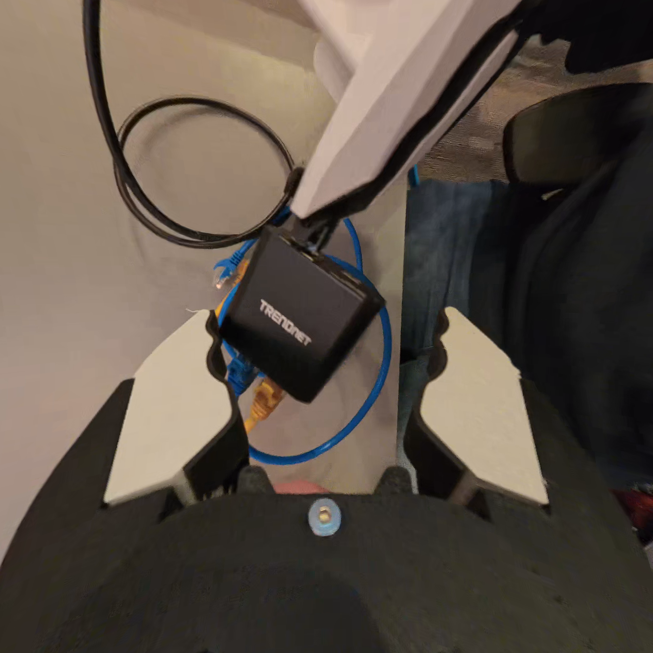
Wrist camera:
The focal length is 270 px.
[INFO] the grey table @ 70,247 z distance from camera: 230 mm
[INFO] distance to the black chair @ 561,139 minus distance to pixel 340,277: 167 mm
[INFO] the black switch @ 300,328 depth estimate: 103 mm
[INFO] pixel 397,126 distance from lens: 77 mm
